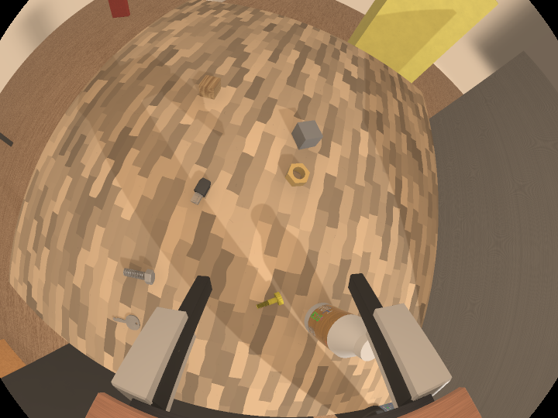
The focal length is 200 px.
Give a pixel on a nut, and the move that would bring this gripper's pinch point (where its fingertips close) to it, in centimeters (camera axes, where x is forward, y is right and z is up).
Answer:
(301, 171), offset (17.2, 3.4, 11.7)

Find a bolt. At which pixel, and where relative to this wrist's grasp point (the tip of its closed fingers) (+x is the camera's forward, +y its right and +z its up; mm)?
(272, 300), offset (113, -10, -69)

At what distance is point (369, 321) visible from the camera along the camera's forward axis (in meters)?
0.10

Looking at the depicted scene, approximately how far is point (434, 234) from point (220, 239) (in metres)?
0.47

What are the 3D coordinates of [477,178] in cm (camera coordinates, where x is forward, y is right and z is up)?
(39.1, 59.0, 9.1)

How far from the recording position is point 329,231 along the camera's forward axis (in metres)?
0.32

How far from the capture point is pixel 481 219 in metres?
0.36

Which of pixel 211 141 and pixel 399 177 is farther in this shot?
pixel 399 177

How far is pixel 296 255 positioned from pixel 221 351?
18.6cm

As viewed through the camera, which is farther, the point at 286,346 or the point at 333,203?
the point at 333,203

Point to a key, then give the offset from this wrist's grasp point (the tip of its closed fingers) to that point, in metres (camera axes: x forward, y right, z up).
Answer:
[130,322], offset (0.061, -0.218, -0.109)

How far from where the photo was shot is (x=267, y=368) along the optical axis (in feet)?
0.80

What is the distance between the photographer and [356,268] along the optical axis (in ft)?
1.03

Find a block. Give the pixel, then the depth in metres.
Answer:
[306, 134], 0.306 metres

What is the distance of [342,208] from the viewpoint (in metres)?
0.33

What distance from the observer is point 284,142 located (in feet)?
1.09

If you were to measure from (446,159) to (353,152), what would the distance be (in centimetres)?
48.6

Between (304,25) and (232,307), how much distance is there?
770 millimetres

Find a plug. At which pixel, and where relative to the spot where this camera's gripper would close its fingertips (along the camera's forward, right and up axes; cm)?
[201,190], offset (12.0, -10.9, 8.2)

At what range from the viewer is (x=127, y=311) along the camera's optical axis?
21.3cm

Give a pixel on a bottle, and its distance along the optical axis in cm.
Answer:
(339, 331), 19.3 cm

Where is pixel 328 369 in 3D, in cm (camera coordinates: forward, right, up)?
(26.4, 8.4, -27.5)

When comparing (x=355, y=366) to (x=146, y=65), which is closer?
(x=355, y=366)
